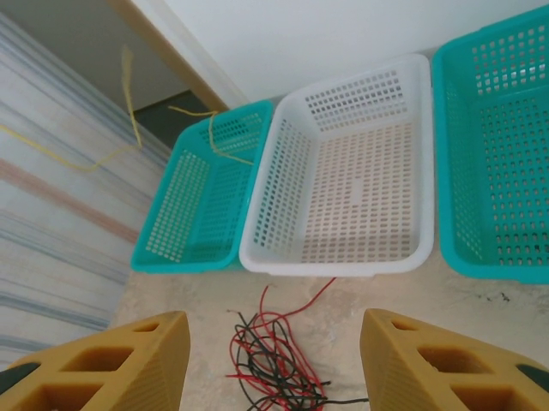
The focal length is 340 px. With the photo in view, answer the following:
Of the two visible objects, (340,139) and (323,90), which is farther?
(340,139)

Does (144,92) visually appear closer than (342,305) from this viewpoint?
No

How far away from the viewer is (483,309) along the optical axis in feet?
1.279

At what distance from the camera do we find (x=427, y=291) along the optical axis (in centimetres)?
43.2

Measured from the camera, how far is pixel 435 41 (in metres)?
0.568

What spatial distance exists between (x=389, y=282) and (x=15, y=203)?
0.731 metres

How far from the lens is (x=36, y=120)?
2.378 ft

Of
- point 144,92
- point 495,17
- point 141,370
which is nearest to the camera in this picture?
point 141,370

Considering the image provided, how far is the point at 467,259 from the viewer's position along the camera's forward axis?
0.351 m

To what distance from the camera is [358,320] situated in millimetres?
460

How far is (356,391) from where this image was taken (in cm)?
41.9

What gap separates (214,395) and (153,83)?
3.002 m

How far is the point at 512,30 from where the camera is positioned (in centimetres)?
44.0

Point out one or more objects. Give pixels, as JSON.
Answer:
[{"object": "white basket", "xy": [334, 261]}]

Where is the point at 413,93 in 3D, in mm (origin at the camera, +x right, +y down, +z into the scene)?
(225, -175, 534)

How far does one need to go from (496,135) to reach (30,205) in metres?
0.868

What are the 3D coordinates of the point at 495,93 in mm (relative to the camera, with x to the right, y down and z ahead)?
(335, -165, 503)

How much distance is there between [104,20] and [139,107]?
101.1 cm
